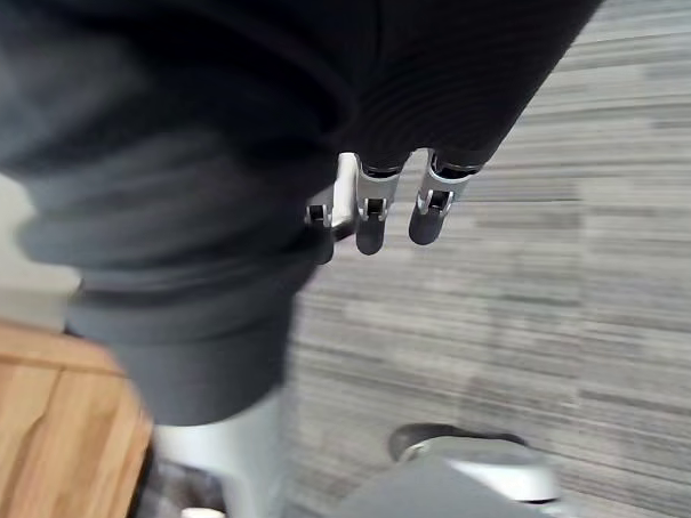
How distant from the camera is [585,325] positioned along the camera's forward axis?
484 mm

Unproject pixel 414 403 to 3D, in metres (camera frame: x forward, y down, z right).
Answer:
(0.510, 0.217, 0.103)

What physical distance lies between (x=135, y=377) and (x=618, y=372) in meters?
0.567

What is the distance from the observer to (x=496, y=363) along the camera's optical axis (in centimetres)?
49.9

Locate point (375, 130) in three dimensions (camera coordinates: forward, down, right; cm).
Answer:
(8.0, -2.9, 0.7)

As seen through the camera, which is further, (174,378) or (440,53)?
(174,378)

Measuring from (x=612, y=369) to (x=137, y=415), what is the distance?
0.725 metres

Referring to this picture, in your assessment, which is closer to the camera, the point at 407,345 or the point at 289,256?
the point at 289,256

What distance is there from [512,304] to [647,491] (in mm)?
268

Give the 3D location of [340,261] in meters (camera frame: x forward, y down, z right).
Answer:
(0.619, 0.006, -0.008)

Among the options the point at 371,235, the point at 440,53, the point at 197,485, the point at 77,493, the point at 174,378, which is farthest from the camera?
the point at 77,493

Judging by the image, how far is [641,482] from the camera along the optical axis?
414 mm

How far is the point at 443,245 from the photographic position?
0.575 metres

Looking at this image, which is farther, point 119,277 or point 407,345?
point 407,345

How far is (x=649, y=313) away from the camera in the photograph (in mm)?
469

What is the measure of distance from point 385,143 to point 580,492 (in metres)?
0.546

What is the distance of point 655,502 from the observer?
0.404 meters

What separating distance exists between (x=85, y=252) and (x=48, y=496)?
587 millimetres

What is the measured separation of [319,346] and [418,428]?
7.82 inches

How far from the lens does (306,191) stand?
69 mm

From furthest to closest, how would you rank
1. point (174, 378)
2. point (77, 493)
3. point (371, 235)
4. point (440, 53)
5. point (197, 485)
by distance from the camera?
point (77, 493)
point (371, 235)
point (197, 485)
point (174, 378)
point (440, 53)

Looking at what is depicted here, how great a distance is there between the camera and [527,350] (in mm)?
493

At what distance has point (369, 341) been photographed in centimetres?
55.9
